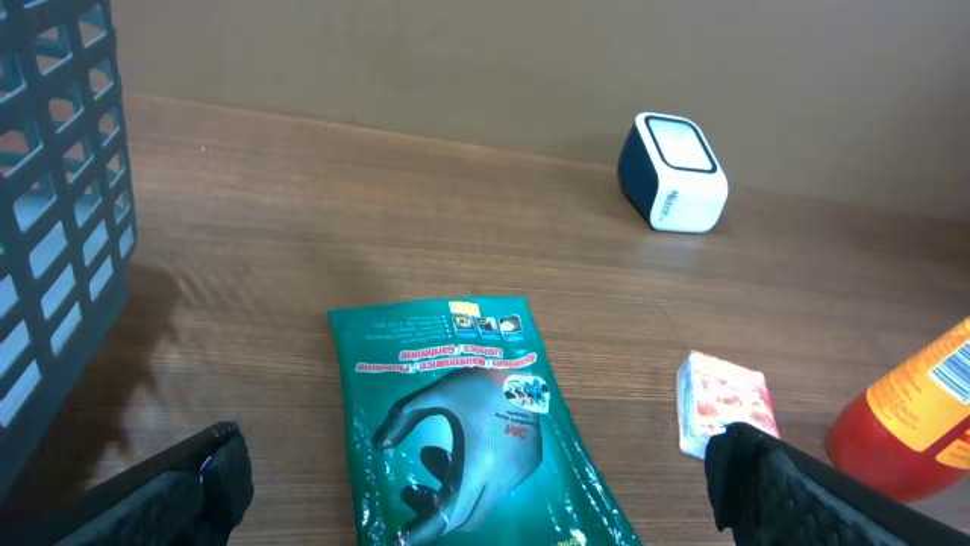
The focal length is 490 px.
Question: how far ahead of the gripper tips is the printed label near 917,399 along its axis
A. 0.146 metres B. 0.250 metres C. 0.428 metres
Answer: A. 0.146 metres

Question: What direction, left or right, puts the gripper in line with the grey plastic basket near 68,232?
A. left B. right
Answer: A. left

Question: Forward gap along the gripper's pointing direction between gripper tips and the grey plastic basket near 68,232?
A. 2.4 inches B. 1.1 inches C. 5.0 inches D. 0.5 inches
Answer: C. 5.0 inches

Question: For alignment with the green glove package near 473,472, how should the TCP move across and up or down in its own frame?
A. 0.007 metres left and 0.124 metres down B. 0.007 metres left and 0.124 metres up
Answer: A. 0.007 metres left and 0.124 metres down

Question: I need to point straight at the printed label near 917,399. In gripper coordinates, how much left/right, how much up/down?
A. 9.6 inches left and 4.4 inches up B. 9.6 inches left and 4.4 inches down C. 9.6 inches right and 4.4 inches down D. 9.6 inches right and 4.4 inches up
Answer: C. 9.6 inches right and 4.4 inches down

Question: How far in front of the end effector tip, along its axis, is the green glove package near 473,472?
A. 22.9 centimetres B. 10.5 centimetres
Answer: B. 10.5 centimetres

